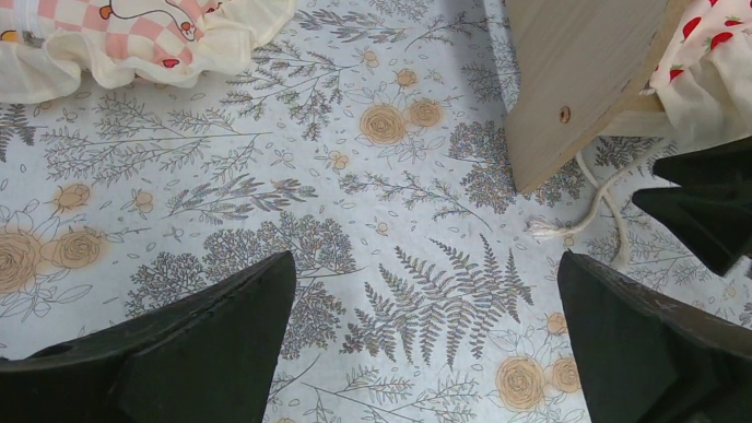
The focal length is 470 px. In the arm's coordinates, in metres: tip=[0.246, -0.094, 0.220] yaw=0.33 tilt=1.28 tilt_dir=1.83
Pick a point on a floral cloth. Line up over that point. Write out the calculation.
Floral cloth: pixel (327, 156)
Where the gripper would land: (360, 341)
Error right in the image ≈ -0.036 m
Error up in the image ≈ 0.144 m
Image right, in the arm's axes = (cos(yaw), sin(yaw)) = (cos(0.33), sin(0.33)) = (0.946, 0.324)
Image up, in the arm's axes = (-sin(yaw), cos(yaw)) = (-0.324, 0.946)
Move = error right * image right + error up * image up = -0.036 * (0.946, 0.324) + 0.144 * (-0.324, 0.946) = (-0.081, 0.125) m
Target = tip + move = (0.246, -0.094) + (-0.081, 0.125) = (0.165, 0.031) m
Length of the move = sqrt((-0.081)^2 + 0.125^2) = 0.149 m
Already lined up (within 0.02 m)? 0.149 >= 0.02, so no
